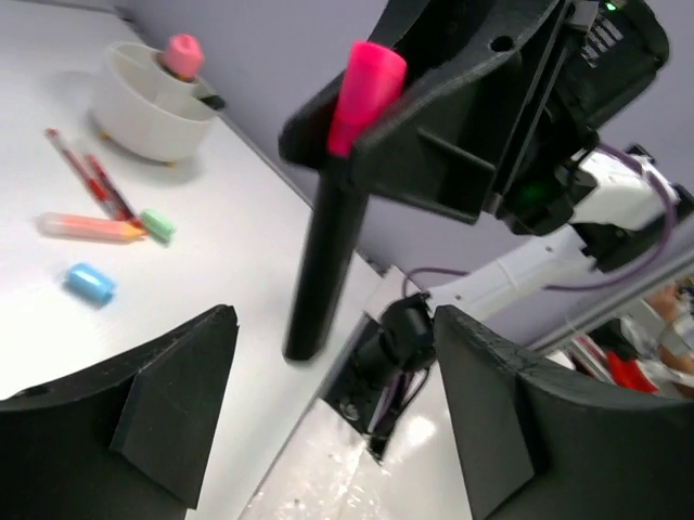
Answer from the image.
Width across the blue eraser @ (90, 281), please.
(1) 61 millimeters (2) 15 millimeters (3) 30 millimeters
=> 3
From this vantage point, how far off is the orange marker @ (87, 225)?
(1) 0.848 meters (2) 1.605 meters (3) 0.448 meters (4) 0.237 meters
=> 3
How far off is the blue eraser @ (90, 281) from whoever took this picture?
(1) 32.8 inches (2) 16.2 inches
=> 2
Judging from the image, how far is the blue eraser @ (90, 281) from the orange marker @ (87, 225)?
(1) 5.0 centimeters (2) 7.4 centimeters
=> 2
